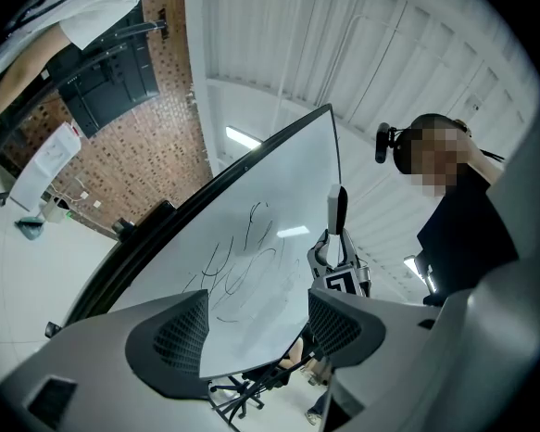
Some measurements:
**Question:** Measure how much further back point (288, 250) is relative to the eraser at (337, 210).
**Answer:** 3.4 in.

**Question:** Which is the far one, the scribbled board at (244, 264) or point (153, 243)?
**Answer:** The scribbled board at (244, 264).

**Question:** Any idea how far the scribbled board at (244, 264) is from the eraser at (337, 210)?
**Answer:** 8.6 in.

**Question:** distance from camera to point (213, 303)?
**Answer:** 8.3 in.

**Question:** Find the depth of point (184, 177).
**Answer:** 100.7 in.

